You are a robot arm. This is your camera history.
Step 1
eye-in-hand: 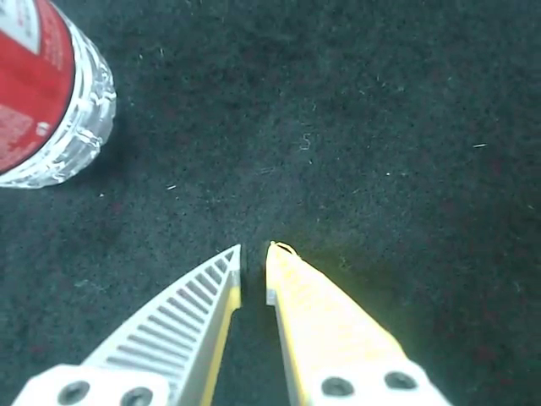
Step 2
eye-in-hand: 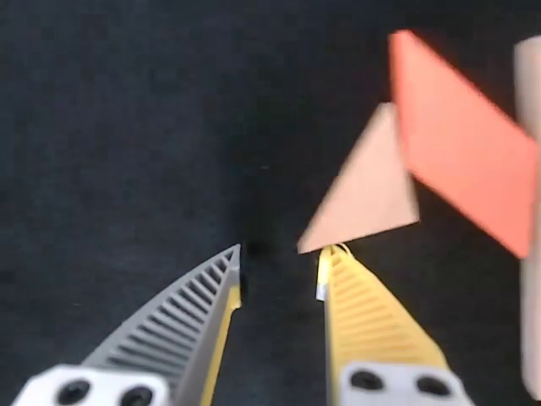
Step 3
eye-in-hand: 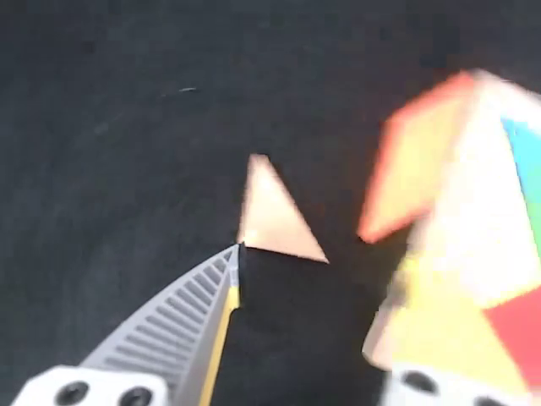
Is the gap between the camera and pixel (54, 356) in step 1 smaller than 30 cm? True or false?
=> true
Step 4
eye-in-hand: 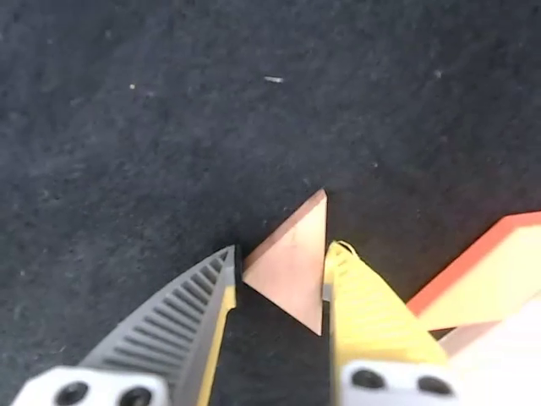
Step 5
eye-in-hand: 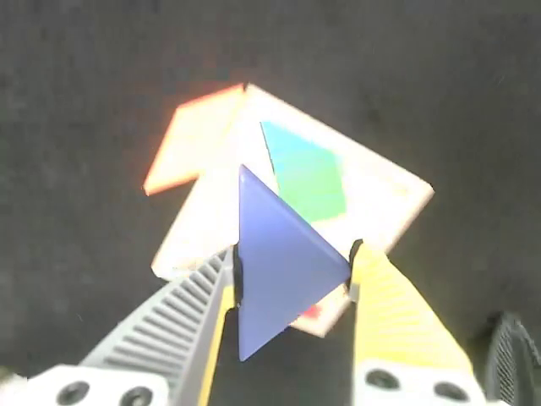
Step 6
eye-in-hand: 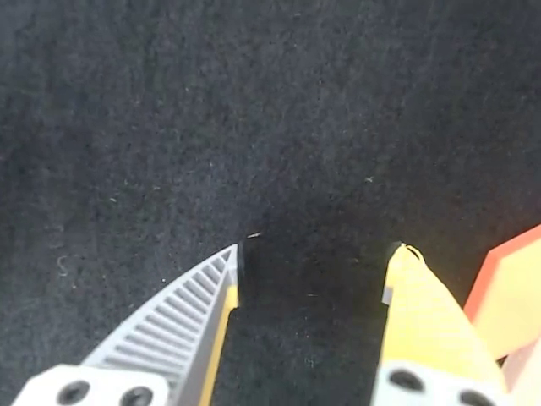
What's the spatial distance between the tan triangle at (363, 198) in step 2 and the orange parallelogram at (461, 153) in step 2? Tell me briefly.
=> Best guess: 2.8 cm.
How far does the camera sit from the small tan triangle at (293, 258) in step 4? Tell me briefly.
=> Looks like 11.5 cm.
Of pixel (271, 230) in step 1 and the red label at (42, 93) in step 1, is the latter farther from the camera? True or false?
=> false
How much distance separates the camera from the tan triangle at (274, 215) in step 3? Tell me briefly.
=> About 15.0 cm from the camera.
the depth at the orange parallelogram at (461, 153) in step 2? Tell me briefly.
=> Estimated at 10.5 cm.
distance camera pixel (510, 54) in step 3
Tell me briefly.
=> Roughly 15.9 cm from the viewpoint.
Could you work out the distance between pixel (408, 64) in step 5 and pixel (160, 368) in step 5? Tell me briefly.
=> Best guess: 19.2 cm.
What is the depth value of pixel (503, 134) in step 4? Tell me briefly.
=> Roughly 10.6 cm.
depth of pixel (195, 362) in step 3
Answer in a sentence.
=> I'd say 8.3 cm.
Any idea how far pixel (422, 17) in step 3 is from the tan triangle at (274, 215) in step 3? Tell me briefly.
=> Close to 9.6 cm.
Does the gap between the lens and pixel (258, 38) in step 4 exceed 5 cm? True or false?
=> true
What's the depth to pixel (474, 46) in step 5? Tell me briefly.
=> 20.5 cm or so.
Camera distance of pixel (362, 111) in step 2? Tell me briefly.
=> Roughly 10.4 cm.
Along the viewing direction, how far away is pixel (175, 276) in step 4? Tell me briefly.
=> 11.8 cm.
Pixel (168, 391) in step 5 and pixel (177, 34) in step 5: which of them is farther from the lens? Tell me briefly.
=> Pixel (177, 34) in step 5, I'd say.
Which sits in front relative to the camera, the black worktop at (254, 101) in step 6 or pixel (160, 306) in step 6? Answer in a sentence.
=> The nearer one is pixel (160, 306) in step 6.
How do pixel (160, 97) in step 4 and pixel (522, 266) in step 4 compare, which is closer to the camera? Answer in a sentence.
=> Pixel (160, 97) in step 4 is closer.
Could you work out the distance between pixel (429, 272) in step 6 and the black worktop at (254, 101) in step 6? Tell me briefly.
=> About 7.2 cm apart.
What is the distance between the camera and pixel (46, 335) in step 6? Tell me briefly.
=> 12.8 cm, roughly.
